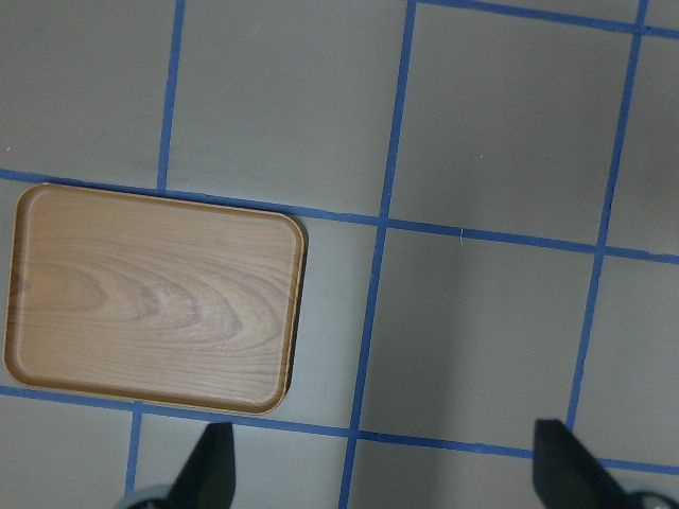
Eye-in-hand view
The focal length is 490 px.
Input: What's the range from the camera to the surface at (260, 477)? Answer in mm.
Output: 555 mm
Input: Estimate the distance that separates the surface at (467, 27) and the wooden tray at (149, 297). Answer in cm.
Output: 45.1 cm
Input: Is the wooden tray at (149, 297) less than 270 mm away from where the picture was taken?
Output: No
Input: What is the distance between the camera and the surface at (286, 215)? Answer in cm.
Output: 53.3 cm
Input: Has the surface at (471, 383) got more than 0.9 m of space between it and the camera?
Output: No
